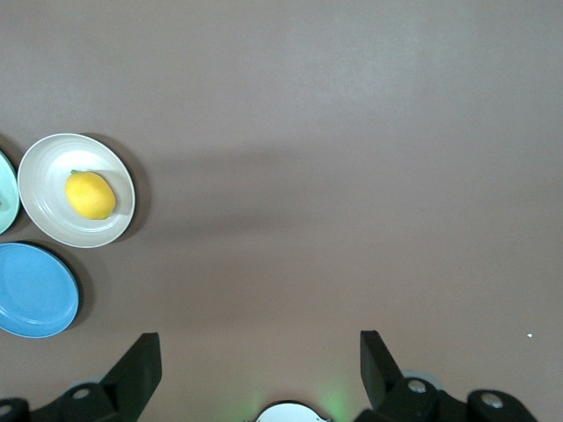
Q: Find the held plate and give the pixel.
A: I can't find the held plate in this picture.
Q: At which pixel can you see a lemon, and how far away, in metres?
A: (91, 194), 0.53 m
